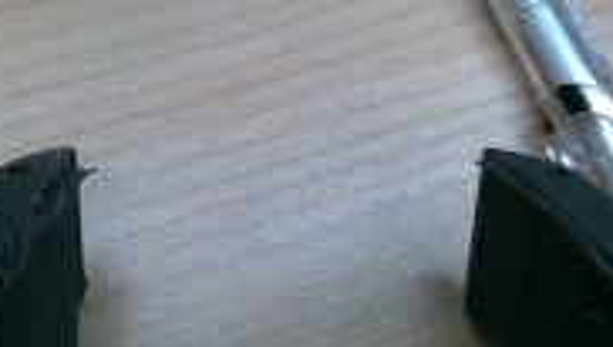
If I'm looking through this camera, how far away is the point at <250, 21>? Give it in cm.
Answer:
13.4 centimetres
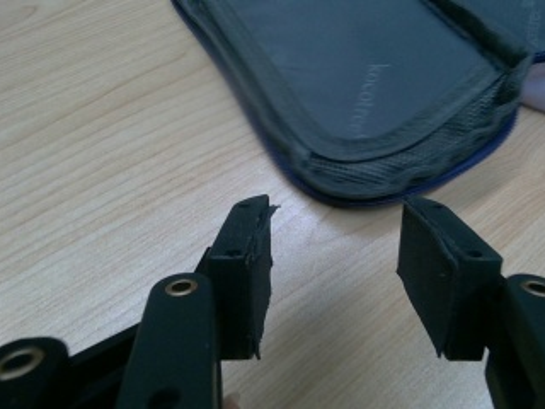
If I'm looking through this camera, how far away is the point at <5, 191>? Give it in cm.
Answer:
15.9 centimetres
